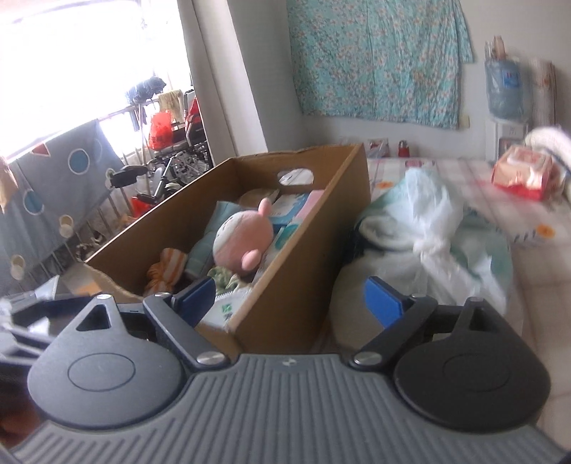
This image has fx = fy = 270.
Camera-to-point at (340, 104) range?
6.3 ft
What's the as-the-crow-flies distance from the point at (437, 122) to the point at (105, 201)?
9.2 ft
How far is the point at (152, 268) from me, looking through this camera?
1.3 ft
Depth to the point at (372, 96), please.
5.8 ft
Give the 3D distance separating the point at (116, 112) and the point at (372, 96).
7.3 ft
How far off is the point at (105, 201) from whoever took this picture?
6.5 ft
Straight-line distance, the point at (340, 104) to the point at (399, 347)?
6.9 ft
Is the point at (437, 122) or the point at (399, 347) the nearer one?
the point at (399, 347)
